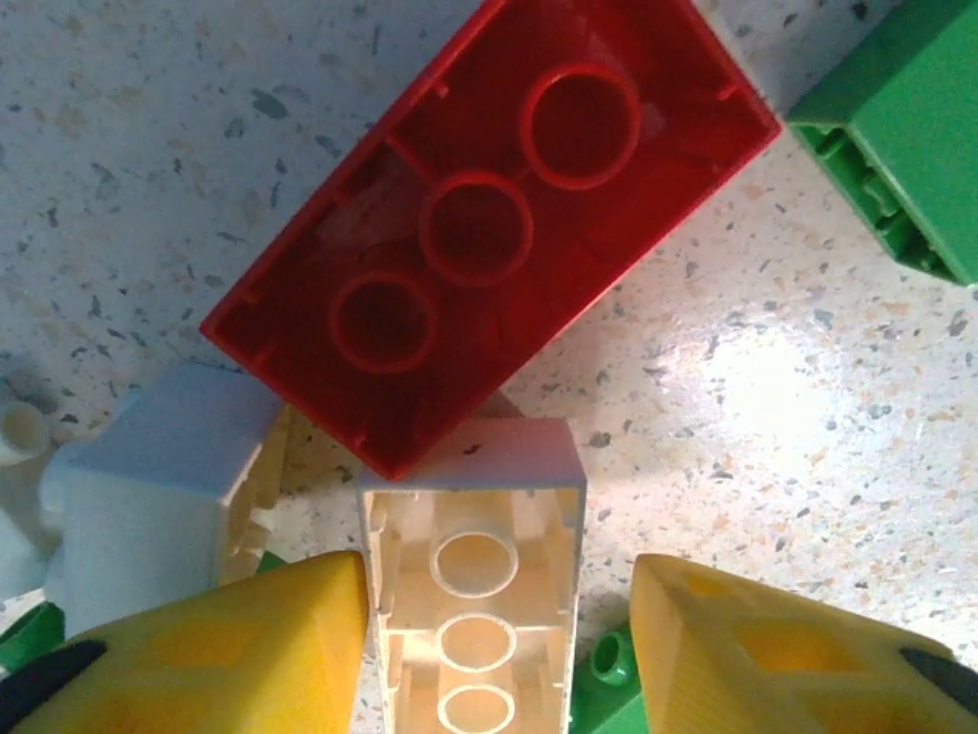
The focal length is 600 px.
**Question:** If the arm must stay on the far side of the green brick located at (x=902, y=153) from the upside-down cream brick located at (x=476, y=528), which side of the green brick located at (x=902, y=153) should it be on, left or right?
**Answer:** right

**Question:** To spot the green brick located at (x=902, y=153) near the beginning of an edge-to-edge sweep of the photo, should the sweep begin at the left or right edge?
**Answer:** right

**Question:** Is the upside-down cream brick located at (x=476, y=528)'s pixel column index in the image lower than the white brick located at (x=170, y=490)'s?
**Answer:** no

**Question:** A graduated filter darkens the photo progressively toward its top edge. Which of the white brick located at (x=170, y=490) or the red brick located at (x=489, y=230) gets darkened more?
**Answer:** the red brick

